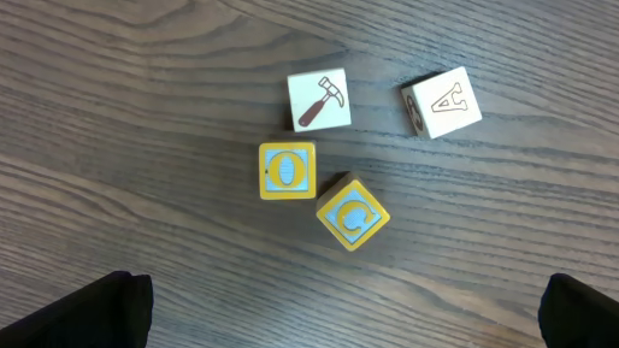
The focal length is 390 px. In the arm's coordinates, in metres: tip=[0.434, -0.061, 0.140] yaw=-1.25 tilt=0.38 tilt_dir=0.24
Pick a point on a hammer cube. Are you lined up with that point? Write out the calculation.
Hammer cube: at (319, 101)
Going straight down, the gripper lands at: (322, 203)
Gap right in the picture ≈ -0.002 m
Gap up in the picture ≈ 0.053 m
Picture right, in the arm's axes = (cos(yaw), sin(yaw)) = (cos(-1.25), sin(-1.25)) = (0.315, -0.949)
Picture up, in the arm's axes = (-sin(yaw), cos(yaw)) = (0.949, 0.315)
Move = gap right · picture right + gap up · picture up = -0.002 · (0.315, -0.949) + 0.053 · (0.949, 0.315) = (0.050, 0.019) m
Goal = tip + move = (0.434, -0.061) + (0.050, 0.019) = (0.484, -0.042) m
Distance to move = √(0.050² + 0.019²) = 0.053 m
Lined up (within 0.02 m)? 0.053 ≥ 0.02, so no
